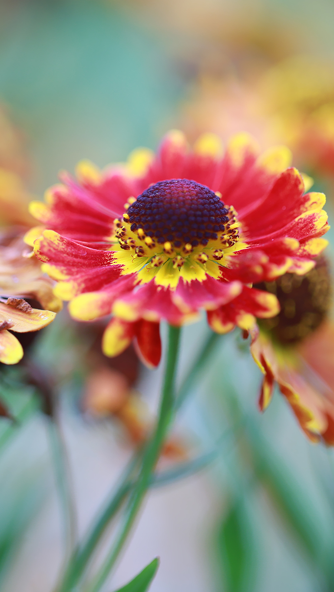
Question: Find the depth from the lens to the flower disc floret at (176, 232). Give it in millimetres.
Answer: 113 mm.

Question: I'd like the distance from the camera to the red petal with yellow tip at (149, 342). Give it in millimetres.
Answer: 102 mm.

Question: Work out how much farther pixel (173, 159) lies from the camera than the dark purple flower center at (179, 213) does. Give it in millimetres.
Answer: 26 mm.

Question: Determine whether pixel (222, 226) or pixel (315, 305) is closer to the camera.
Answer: Pixel (222, 226).

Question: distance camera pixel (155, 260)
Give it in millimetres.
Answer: 114 mm.

